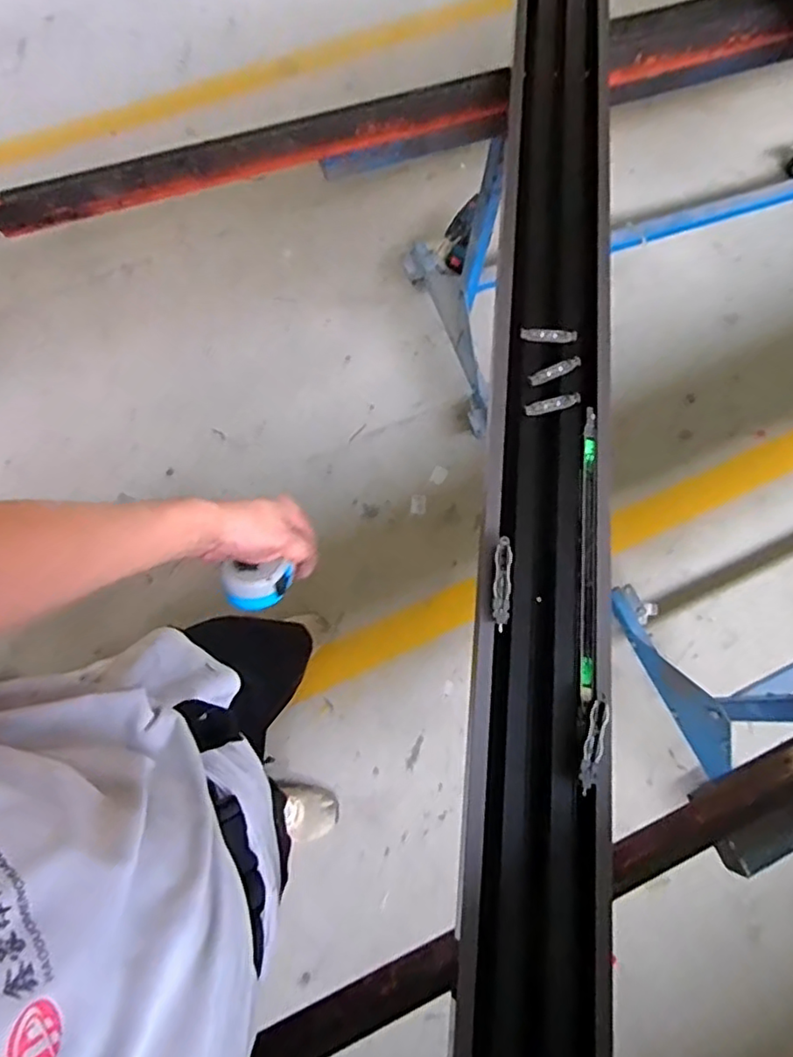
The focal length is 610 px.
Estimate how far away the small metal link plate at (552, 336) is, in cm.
73.2
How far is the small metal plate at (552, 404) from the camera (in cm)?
70.9
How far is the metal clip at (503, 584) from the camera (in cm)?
62.7
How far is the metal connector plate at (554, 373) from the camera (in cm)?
72.0
